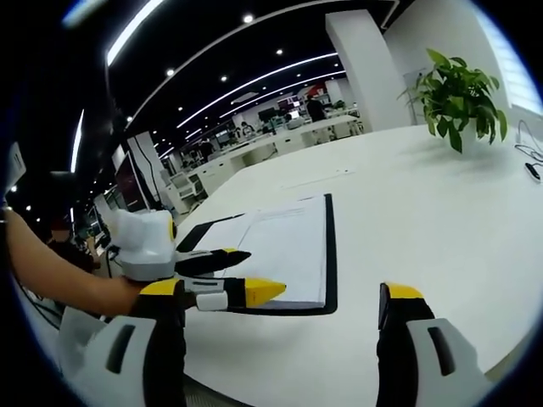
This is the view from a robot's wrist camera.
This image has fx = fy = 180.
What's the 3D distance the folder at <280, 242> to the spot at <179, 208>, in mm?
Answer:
3655 mm.
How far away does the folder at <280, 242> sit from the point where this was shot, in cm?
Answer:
33.5 cm.
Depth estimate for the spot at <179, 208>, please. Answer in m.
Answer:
3.345 m.
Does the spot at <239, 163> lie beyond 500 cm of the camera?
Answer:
No.
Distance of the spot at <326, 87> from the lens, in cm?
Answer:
537.1 cm.
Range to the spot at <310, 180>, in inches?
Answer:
23.1 in.
